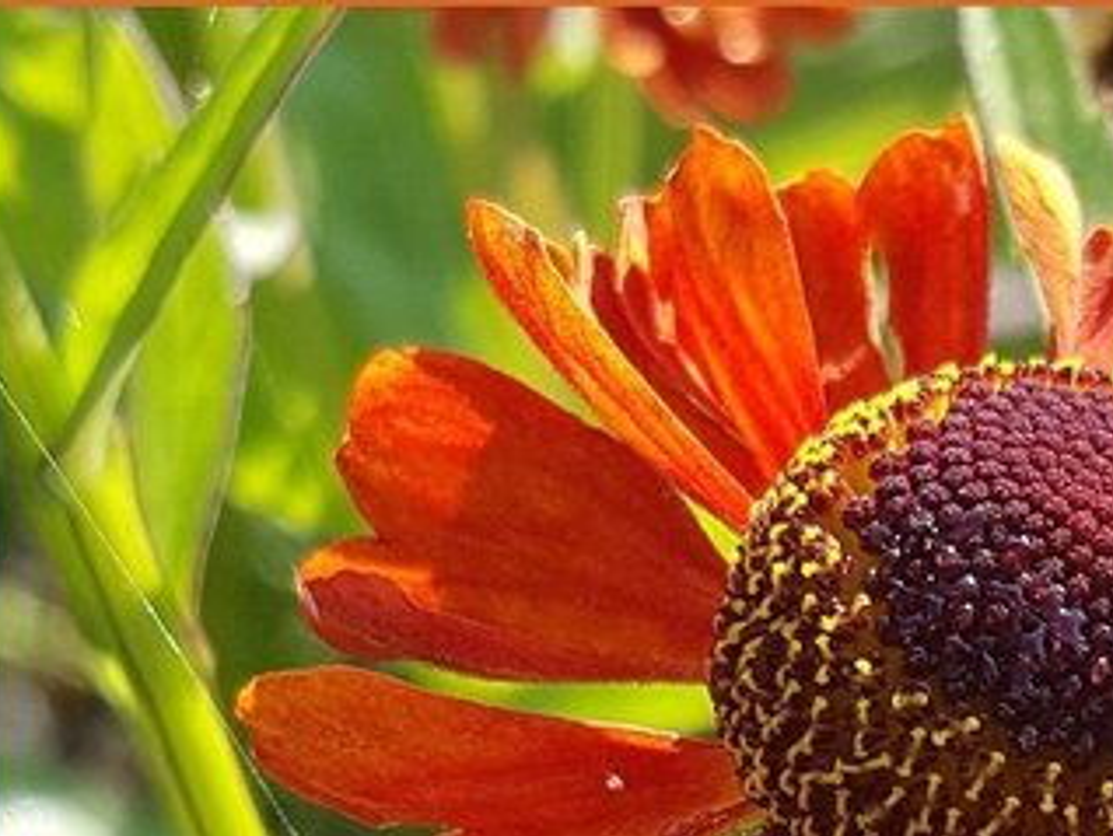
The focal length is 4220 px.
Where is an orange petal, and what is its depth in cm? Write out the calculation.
Pixel: (481, 767)
Endpoints: (246, 725), (743, 809)
Span in pixels = √((743 − 246)² + (809 − 725)²) = 504 px
Real span ≈ 1.7 cm
Distance = focal length × real span ÷ span in pixels = 4220 × 1.7 ÷ 504 = 14.2 cm
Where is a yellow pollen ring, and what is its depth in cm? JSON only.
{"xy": [964, 774], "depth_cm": 14.0}
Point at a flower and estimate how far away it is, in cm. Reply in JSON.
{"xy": [988, 753], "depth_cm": 14.0}
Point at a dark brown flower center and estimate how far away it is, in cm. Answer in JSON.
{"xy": [1037, 669], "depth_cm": 14.0}
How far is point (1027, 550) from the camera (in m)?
0.141
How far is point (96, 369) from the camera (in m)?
0.151
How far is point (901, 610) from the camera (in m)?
0.140
